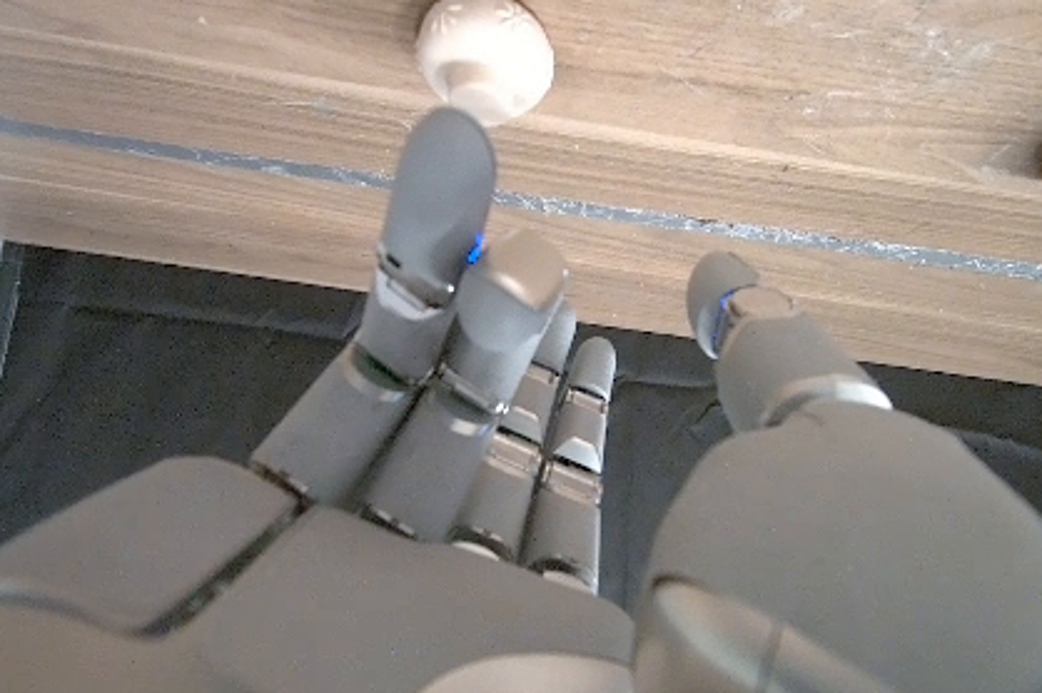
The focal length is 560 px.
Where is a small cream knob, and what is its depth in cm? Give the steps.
Pixel: (482, 43)
Opposite edges: (422, 24), (549, 88)
Span in pixels = √((549 - 422)² + (88 - 24)²) = 142 px
True span ≈ 4.9 cm
Distance from the camera = focal length × true span / span in pixels = 560 × 4.9 / 142 = 19.3 cm
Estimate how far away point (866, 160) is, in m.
0.26
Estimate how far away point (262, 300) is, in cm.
56.9
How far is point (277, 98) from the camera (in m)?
0.27
